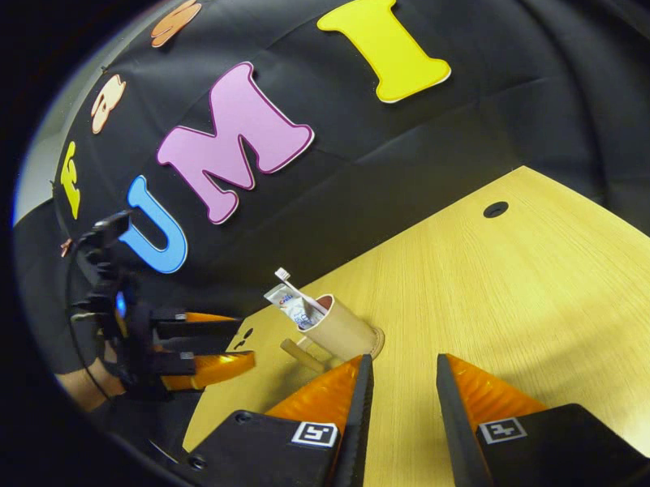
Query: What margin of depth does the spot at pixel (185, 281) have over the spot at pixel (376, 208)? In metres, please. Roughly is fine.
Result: Approximately 0.22 meters
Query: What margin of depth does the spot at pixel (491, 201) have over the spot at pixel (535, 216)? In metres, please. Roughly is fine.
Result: Approximately 0.13 meters
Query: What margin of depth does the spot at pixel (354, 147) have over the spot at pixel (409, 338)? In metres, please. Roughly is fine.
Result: Approximately 0.19 meters
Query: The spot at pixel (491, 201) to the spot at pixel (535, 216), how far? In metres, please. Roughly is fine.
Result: Approximately 0.14 meters
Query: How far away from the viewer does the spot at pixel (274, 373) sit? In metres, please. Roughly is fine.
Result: Approximately 0.49 meters
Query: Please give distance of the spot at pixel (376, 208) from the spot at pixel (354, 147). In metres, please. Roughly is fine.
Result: Approximately 0.17 meters
